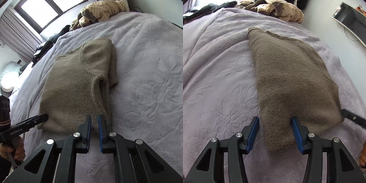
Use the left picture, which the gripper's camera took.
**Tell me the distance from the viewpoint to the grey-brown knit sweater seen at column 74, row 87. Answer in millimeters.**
167 mm

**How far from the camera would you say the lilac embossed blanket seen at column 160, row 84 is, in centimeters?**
10.0 cm

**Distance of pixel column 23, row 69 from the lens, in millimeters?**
1229 mm

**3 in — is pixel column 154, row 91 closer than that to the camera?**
No

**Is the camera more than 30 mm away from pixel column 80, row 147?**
Yes

